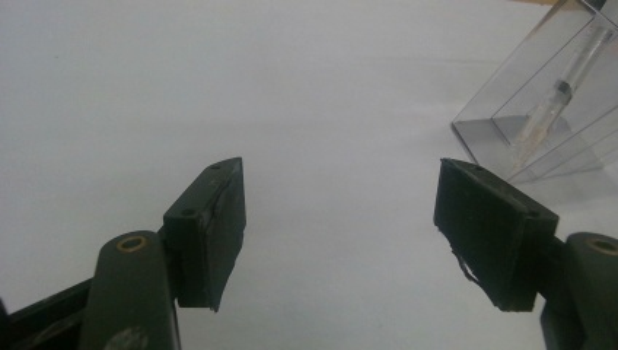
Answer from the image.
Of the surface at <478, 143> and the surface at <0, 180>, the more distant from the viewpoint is the surface at <478, 143>.
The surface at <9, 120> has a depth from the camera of 154 mm.
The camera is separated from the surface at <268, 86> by 212 mm.
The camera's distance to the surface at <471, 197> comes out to 86 mm.
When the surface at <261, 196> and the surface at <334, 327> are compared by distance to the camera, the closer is the surface at <334, 327>.
